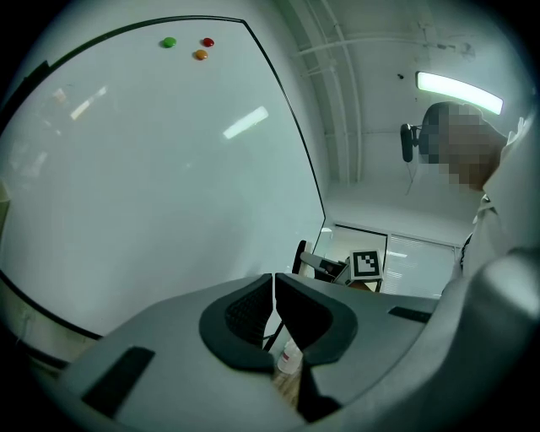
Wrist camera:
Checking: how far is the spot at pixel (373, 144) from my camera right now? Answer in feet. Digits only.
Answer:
5.7
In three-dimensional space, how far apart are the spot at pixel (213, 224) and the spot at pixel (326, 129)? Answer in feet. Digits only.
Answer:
8.1
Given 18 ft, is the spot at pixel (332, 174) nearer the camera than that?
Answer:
Yep.
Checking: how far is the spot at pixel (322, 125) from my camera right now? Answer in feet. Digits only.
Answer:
6.0
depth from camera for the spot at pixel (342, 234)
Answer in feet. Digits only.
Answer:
6.8
